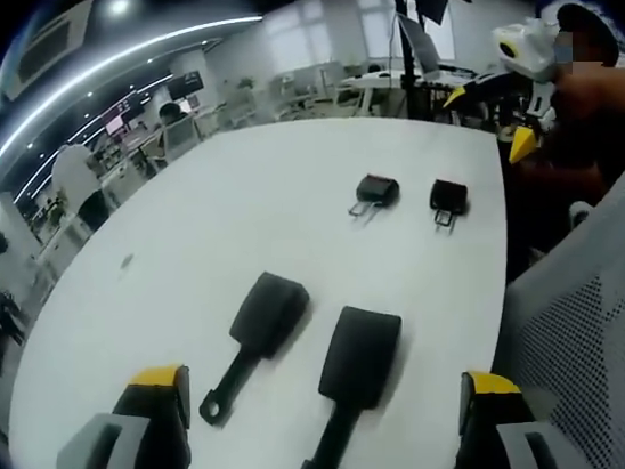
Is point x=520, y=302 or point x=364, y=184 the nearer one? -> point x=520, y=302
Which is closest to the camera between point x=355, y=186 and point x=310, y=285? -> point x=310, y=285
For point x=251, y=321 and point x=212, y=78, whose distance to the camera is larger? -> point x=212, y=78
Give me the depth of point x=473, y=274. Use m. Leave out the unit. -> 0.206
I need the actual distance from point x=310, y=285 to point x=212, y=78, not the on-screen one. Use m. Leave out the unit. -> 4.530
